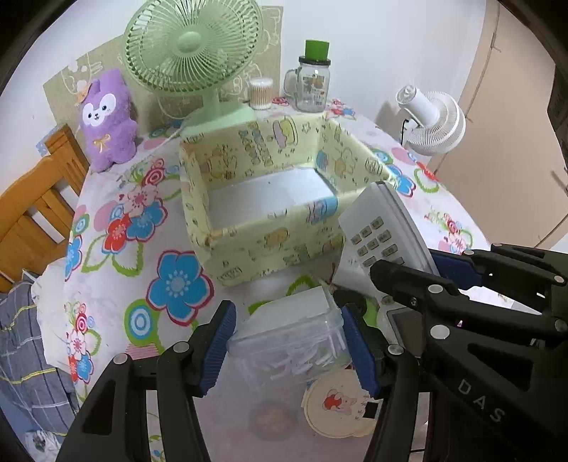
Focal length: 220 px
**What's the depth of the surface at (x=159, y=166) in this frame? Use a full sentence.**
The surface at (x=159, y=166) has a depth from the camera of 13.2 inches.

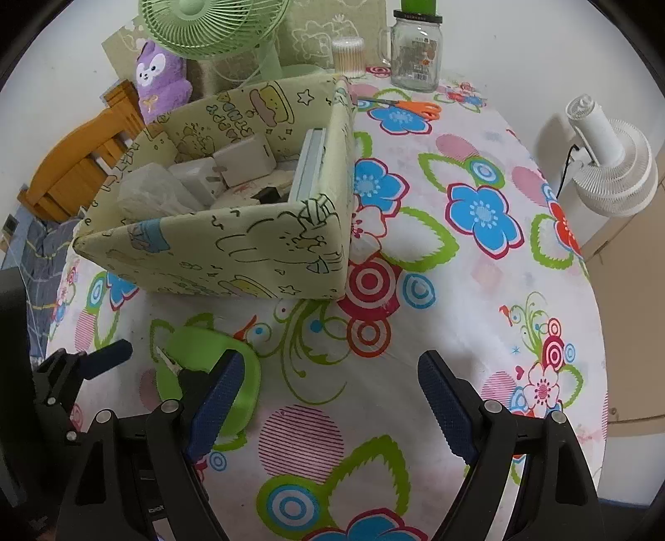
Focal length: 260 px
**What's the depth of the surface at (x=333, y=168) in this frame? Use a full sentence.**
The surface at (x=333, y=168) has a depth from the camera of 4.0 inches.

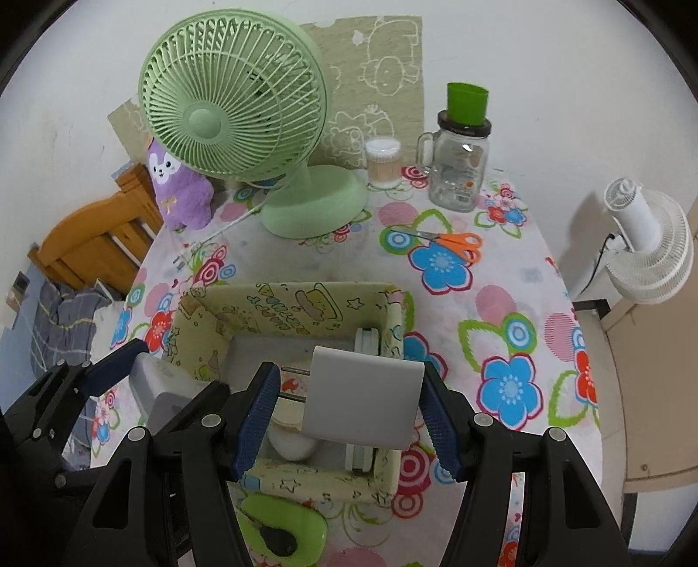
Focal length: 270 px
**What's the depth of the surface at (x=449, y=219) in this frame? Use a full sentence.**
The surface at (x=449, y=219) has a depth from the camera of 14.1 inches.

